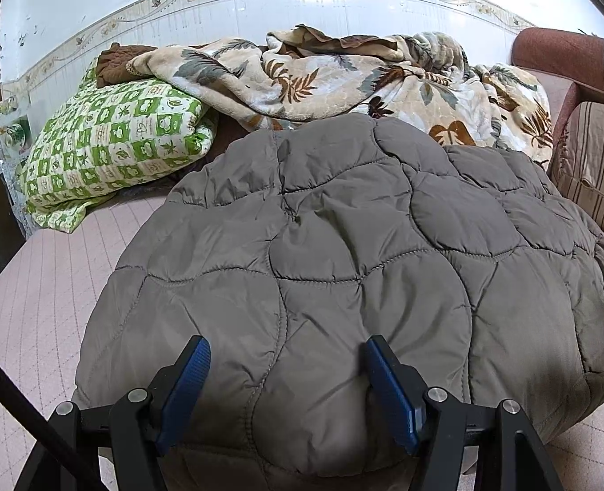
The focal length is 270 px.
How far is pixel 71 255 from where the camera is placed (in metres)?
0.34

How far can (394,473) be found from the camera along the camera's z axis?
7.4 cm

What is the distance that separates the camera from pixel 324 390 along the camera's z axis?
0.317 feet

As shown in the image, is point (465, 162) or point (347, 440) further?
point (465, 162)

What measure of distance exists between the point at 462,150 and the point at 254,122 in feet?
1.02

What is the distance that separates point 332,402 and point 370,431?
2.0 centimetres

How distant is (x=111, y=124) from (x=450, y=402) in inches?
20.89

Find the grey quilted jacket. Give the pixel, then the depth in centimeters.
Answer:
[334,247], 15.1 centimeters

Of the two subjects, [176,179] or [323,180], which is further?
[176,179]

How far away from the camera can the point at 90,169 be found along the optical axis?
37.6 cm

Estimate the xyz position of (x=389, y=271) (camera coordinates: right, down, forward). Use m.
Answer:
(0.043, 0.012, 0.129)

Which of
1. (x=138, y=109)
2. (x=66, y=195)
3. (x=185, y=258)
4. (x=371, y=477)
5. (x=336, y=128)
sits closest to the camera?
(x=371, y=477)

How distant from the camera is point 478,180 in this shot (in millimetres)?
215

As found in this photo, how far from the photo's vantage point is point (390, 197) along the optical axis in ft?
0.56

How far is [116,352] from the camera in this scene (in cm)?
11.4

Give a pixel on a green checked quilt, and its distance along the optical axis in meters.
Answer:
(112, 149), 0.362 meters

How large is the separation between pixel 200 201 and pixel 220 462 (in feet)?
0.70

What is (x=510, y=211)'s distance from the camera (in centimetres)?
18.1

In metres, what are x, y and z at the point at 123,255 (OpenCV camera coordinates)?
(-0.146, 0.005, 0.191)

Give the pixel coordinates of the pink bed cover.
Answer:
(46,304)

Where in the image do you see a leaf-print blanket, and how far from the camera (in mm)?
(334,73), 462 mm
